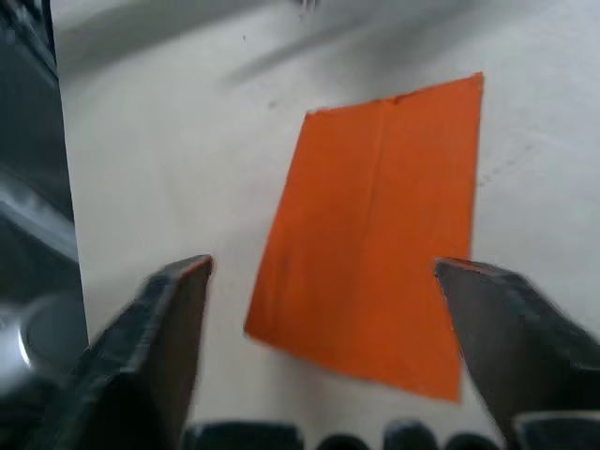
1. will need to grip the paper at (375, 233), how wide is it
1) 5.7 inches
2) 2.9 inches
2)
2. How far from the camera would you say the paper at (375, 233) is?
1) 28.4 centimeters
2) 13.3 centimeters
2)
